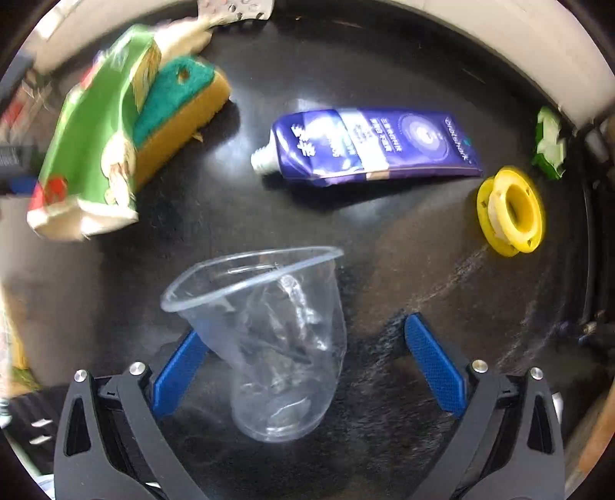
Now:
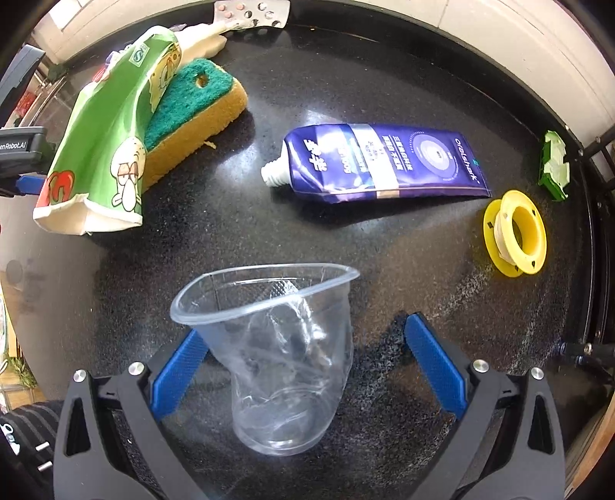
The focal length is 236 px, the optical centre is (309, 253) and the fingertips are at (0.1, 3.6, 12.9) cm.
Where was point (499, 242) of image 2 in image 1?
[493, 222]
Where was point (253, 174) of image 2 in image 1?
[243, 163]
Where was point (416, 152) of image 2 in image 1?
[405, 133]
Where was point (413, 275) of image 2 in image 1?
[408, 256]
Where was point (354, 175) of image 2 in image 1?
[343, 158]
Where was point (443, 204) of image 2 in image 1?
[436, 184]
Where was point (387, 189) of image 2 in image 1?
[377, 170]
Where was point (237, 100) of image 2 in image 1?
[220, 92]
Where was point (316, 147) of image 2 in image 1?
[303, 133]
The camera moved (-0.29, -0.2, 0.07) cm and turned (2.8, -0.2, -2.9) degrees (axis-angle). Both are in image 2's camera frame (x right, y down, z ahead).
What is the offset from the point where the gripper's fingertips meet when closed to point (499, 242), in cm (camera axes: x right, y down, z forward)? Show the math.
Same point in image 1: (493, 222)
Lens distortion: too large to triangulate
Depth by eye ≈ 11.4 cm
Right of the camera ≈ 12.1 cm
Down from the camera ≈ -0.7 cm
From the fingertips = (right, down, depth) - fingertips = (12.1, -0.7, 11.4) - (0.1, 3.6, 12.9) = (12.0, -4.3, -1.5) cm
If I closed now, would that point be between the fingertips? no
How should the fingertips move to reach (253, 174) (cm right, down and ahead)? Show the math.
Same point in image 1: (243, 163)
Lens distortion: small
With the camera's turn undone = (243, 163) rotated by (-2.8, 0.2, 2.9) degrees = (249, 173)
Disparity in x = 249 - 253 = -4 px, too small to triangulate
Depth by eye ≈ 13.7 cm
Right of the camera ≈ -3.4 cm
Down from the camera ≈ -4.8 cm
From the fingertips = (right, down, depth) - fingertips = (-3.4, -4.8, 13.7) - (0.1, 3.6, 12.9) = (-3.5, -8.4, 0.8) cm
If I closed now, would that point be between the fingertips? no
